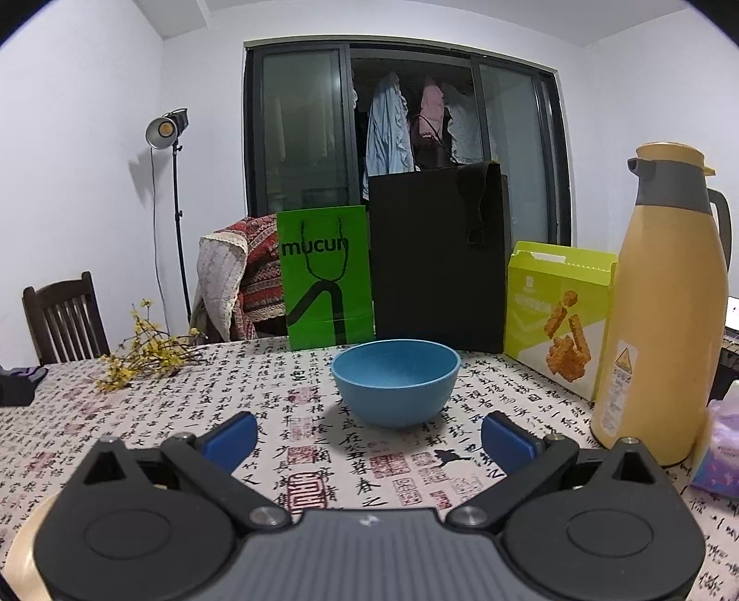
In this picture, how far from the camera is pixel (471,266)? 0.575 metres.
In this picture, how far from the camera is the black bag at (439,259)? 0.599 metres.
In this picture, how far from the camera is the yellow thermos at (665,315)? 0.215 metres.
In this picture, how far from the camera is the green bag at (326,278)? 0.660 metres.
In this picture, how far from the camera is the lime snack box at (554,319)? 0.450 metres.
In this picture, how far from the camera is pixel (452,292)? 0.605 metres.
